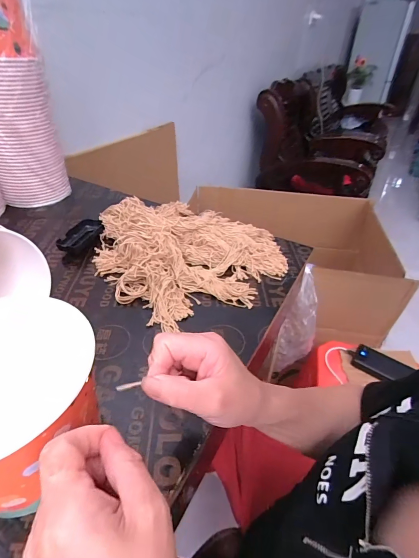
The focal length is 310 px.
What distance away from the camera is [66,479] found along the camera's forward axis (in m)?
0.17

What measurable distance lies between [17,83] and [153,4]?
0.62 m

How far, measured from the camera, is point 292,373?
106.7 centimetres

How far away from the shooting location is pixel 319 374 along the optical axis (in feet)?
2.73

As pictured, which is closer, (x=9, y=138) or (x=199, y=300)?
(x=199, y=300)

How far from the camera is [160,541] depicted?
161mm

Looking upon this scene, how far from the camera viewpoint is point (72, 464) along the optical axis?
175 millimetres

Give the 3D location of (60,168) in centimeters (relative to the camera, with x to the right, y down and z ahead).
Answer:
(-37.3, -27.8, 77.8)

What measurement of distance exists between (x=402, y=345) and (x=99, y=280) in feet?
6.38

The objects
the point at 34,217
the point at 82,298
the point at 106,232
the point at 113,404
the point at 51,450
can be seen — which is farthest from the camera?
the point at 34,217

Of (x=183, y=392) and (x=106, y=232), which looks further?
(x=106, y=232)

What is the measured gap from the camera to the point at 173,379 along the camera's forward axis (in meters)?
0.24

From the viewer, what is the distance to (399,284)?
0.80 m

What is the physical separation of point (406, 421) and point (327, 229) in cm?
112.5

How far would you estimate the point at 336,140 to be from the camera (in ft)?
7.60

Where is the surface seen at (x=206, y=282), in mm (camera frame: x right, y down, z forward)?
(-6, 6, 535)

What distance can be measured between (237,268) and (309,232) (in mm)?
831

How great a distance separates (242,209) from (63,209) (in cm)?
70.6

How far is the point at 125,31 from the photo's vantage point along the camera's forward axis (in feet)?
3.67

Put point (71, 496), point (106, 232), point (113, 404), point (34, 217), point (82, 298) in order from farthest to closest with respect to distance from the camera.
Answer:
point (34, 217) → point (106, 232) → point (82, 298) → point (113, 404) → point (71, 496)

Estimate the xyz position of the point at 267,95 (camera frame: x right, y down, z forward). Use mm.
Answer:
(375, -1178, 1992)

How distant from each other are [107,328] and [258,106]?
203.9 cm

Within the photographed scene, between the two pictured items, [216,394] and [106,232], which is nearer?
[216,394]
